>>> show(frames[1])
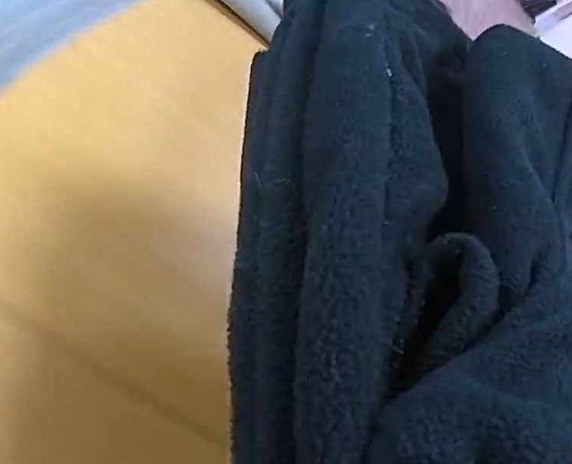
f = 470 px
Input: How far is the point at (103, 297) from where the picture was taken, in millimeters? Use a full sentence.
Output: Measured from the camera, the point at (103, 297) is 270 mm away.
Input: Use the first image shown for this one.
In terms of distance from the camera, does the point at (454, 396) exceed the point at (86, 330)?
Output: Nope
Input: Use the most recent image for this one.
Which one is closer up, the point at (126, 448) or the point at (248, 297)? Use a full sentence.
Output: In the depth comparison of the point at (126, 448) and the point at (248, 297), the closer one is the point at (248, 297).
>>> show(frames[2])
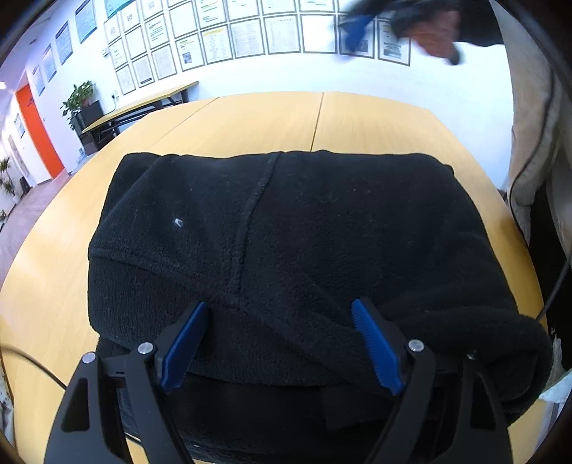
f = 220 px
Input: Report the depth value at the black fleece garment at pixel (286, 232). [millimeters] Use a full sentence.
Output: The range from the camera to the black fleece garment at pixel (286, 232) is 131 mm.
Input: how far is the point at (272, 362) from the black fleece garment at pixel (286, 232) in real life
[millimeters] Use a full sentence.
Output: The point at (272, 362) lies at a distance from the black fleece garment at pixel (286, 232) of about 75 mm.
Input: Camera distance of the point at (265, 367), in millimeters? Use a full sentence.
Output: The camera is separated from the point at (265, 367) by 96 mm.
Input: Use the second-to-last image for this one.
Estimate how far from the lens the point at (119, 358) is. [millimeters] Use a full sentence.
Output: The point at (119, 358) appears at a camera distance of 257 mm.
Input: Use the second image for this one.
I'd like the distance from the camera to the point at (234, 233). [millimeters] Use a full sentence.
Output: From the lens, the point at (234, 233) is about 127 mm away.
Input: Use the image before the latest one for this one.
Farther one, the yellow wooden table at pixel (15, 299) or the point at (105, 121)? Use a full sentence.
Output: Of the yellow wooden table at pixel (15, 299) and the point at (105, 121), the one farther from the camera is the point at (105, 121).
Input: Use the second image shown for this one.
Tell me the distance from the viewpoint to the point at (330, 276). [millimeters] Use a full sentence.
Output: The camera is separated from the point at (330, 276) by 123 mm.
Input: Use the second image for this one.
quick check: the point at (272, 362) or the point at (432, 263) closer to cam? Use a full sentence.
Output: Of the two, the point at (272, 362) and the point at (432, 263), the one nearest the camera is the point at (272, 362).
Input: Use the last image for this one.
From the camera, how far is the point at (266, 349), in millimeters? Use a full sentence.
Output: The estimated depth of the point at (266, 349) from the camera is 101 mm.
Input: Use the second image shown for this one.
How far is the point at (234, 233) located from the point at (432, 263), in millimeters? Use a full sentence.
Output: Between the point at (234, 233) and the point at (432, 263), the distance is 130 mm.
